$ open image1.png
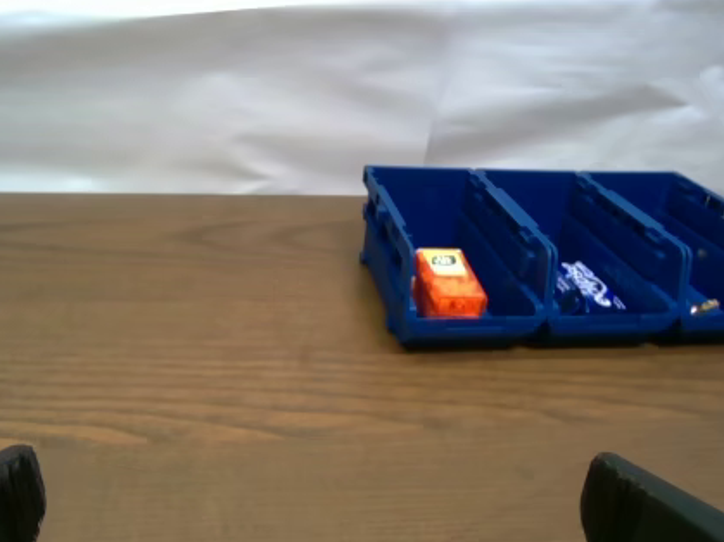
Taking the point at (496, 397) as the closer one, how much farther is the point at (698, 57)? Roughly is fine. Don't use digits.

Twenty-five centimetres.

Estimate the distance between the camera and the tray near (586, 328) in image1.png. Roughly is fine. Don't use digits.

Forty-one centimetres.

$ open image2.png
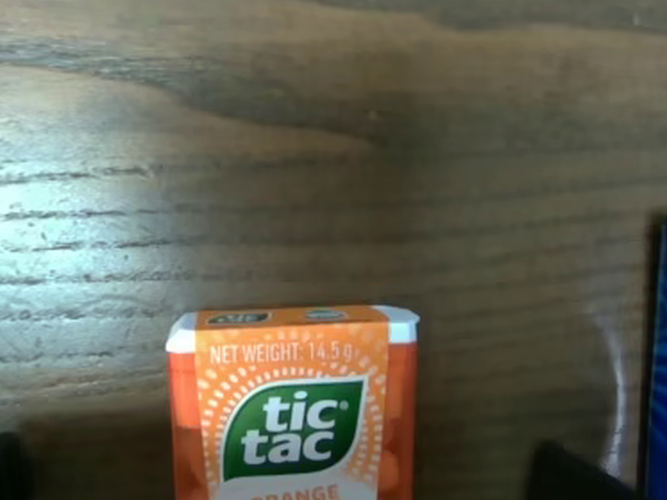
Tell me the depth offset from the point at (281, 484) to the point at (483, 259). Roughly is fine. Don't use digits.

Two centimetres.

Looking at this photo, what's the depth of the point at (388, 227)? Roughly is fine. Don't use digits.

Ten centimetres.

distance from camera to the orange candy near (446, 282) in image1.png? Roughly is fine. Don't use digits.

Forty-one centimetres.

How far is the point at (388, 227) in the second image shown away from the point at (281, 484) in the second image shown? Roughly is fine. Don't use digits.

Five centimetres.

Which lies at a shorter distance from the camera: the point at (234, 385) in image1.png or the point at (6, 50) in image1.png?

The point at (234, 385) in image1.png.

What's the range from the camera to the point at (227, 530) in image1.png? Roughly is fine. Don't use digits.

Twenty-seven centimetres.

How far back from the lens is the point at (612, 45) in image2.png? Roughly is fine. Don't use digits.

Eleven centimetres.

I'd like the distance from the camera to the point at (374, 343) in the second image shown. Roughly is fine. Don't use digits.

Nine centimetres.

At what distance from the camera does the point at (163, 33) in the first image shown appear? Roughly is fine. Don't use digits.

Fifty-one centimetres.

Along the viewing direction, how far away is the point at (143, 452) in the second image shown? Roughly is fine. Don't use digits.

Ten centimetres.

